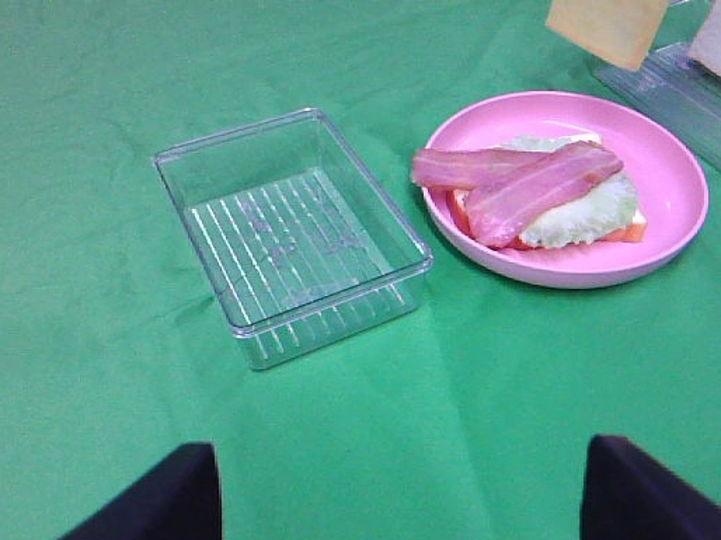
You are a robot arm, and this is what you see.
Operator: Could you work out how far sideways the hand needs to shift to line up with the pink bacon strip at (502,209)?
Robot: right 80 mm
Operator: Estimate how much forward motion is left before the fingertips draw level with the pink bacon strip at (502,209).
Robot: 380 mm
